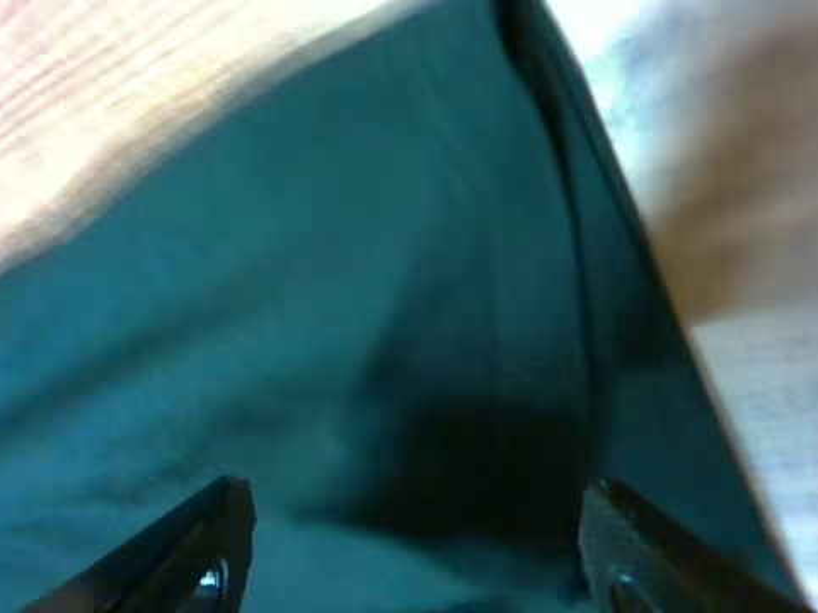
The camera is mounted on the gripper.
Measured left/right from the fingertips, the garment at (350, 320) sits 16 mm to the left.
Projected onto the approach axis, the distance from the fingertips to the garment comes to 50 mm.
